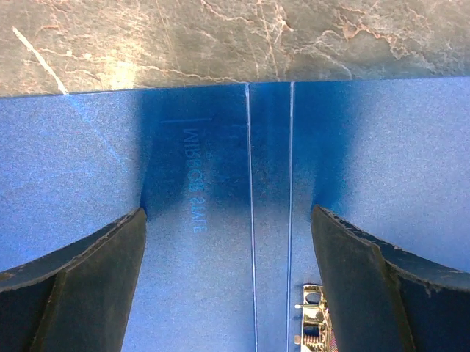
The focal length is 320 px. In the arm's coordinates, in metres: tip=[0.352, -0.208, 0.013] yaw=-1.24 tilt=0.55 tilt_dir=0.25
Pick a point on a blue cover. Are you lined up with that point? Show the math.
Blue cover: pixel (410, 153)
Where the gripper would land: (228, 216)
Gap right in the image ≈ 0.081 m
Gap up in the image ≈ 0.030 m
Image right, in the arm's axes = (cos(yaw), sin(yaw)) = (cos(-1.24), sin(-1.24)) = (0.325, -0.946)
Image up, in the arm's axes = (-sin(yaw), cos(yaw)) = (0.946, 0.325)
Move = gap right * image right + gap up * image up = 0.081 * (0.325, -0.946) + 0.030 * (0.946, 0.325) = (0.055, -0.067) m
Goal = tip + move = (0.352, -0.208) + (0.055, -0.067) = (0.407, -0.275) m
Distance to move = sqrt(0.055^2 + (-0.067)^2) = 0.087 m
Lined up (within 0.02 m)? 0.087 >= 0.02, so no
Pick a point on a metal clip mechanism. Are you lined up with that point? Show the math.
Metal clip mechanism: pixel (317, 331)
Where the gripper would land: (228, 216)
Gap right in the image ≈ 0.050 m
Gap up in the image ≈ -0.073 m
Image right, in the arm's axes = (cos(yaw), sin(yaw)) = (cos(-1.24), sin(-1.24)) = (0.325, -0.946)
Image up, in the arm's axes = (-sin(yaw), cos(yaw)) = (0.946, 0.325)
Move = gap right * image right + gap up * image up = 0.050 * (0.325, -0.946) + (-0.073) * (0.946, 0.325) = (-0.053, -0.071) m
Goal = tip + move = (0.352, -0.208) + (-0.053, -0.071) = (0.299, -0.279) m
Distance to move = sqrt((-0.053)^2 + (-0.071)^2) = 0.089 m
Lined up (within 0.02 m)? 0.089 >= 0.02, so no
